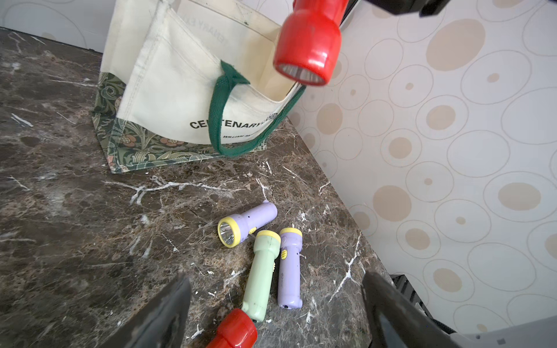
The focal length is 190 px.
- I'd like the distance from the camera to the surface at [217, 16].
A. 376 mm B. 175 mm
- A
- Which of the surface at [275, 335] and the surface at [417, 205] is at the greater distance from the camera?
A. the surface at [275, 335] B. the surface at [417, 205]
- B
- How far is the surface at [452, 63] located from the surface at [217, 16]?
A. 553 mm B. 389 mm
- A
- How far back from the lens is the surface at [93, 50]?
A. 207 mm B. 415 mm C. 829 mm D. 104 mm
- B
- Could you estimate how far the surface at [452, 63] is from the camera?
A. 475 mm B. 265 mm
- A
